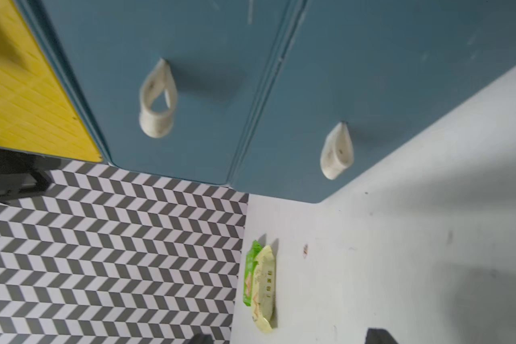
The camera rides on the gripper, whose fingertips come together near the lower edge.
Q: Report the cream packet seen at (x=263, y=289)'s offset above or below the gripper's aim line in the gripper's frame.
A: It's 12.1 centimetres down.
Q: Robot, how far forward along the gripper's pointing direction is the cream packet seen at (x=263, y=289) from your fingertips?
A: 13.2 centimetres or so.
